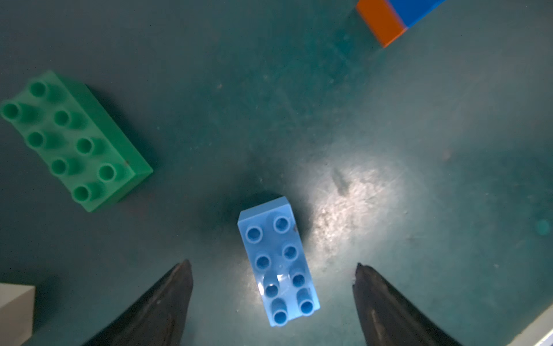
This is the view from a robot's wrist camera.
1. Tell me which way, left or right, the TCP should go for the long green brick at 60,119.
Left.
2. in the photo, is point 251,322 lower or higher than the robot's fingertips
Lower.
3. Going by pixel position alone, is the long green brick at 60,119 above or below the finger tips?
Above.
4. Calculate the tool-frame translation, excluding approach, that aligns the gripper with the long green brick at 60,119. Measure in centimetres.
Left by 10.7 centimetres; up by 6.5 centimetres.
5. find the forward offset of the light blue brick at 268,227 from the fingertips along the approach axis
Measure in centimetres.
2.0 centimetres.
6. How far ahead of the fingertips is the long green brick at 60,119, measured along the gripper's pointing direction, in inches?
1.3 inches.
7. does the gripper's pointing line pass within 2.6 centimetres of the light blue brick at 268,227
Yes.
